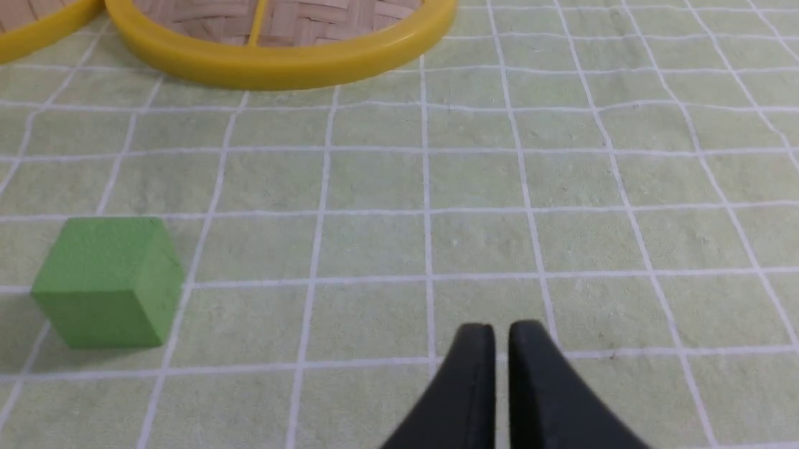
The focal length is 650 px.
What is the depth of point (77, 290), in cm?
21.8
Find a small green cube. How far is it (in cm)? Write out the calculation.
Position in the image: (106, 288)
Edge pixels: (107, 217), (107, 348)
Apparent size = 348 - 217 = 131 px
Actual size: about 4.8 cm
Depth = focal length * actual size / apparent size = 650 * 4.8 / 131 = 23.8 cm
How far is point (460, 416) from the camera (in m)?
0.083
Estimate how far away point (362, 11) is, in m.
0.389
